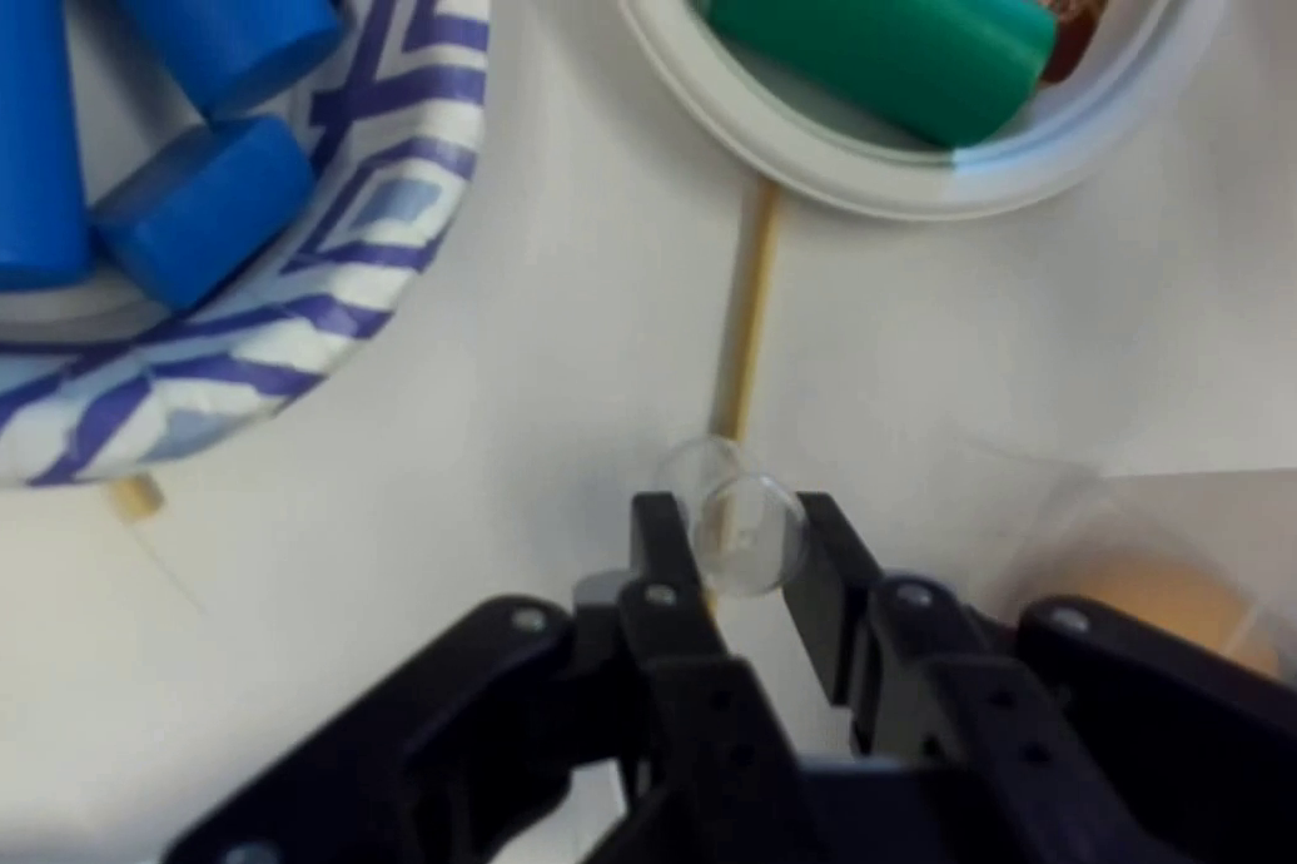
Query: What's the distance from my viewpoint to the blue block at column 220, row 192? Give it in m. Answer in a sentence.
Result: It's about 0.144 m away.
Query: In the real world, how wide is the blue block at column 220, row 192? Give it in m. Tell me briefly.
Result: About 0.034 m.
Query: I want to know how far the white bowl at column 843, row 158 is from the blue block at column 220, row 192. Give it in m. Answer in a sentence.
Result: I'd say 0.121 m.
